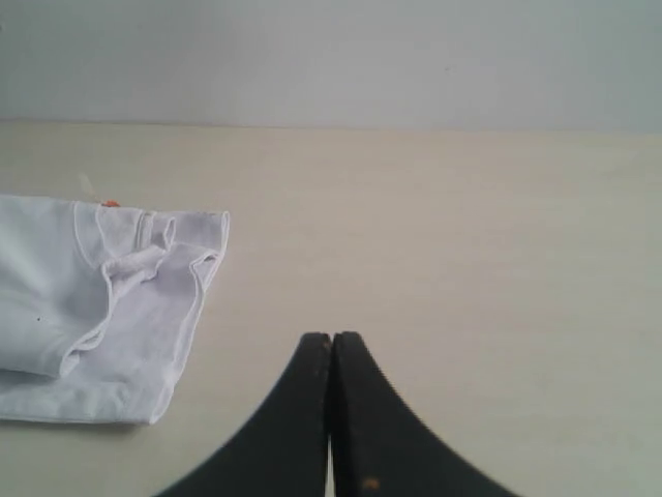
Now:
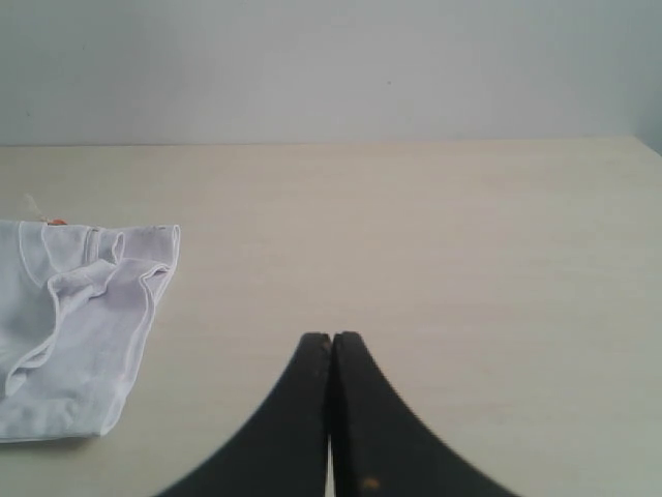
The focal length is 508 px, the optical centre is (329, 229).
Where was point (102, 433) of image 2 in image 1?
[152, 421]
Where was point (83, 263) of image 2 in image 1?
[135, 248]
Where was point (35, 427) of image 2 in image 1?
[87, 409]
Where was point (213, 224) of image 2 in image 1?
[262, 211]
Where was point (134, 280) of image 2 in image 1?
[185, 266]
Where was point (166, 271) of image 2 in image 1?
[215, 258]
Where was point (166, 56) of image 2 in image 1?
[219, 36]
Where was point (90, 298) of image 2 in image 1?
[142, 282]
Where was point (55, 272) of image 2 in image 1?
[108, 256]
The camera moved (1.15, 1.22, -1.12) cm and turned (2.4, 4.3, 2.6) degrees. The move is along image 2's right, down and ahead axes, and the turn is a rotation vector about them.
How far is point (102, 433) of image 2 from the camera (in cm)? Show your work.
In image 1: (152, 421)
Lens distortion: small
Corrected for the turn = (152, 421) rotated by (-2.4, -4.3, -2.6) degrees = (114, 461)
Disparity in y = 461 - 433 = 28 px
Pixels from centre = 461 - 229 = 232 px
Depth = (focal length * move down - pixels from centre * move ahead) / disparity = (508 * 1.22 - 232 * (-1.12)) / 28 = (619.76 - (-259.84)) / 28 = 879.6 / 28 = 31.4 cm
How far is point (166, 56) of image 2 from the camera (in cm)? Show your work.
In image 1: (219, 36)
Lens distortion: small
Corrected for the turn = (219, 36) rotated by (-2.4, -4.3, -2.6) degrees = (172, 62)
Disparity in x = 172 - 166 = 6 px, too small to triangulate
Estimated depth: about 62.1 cm
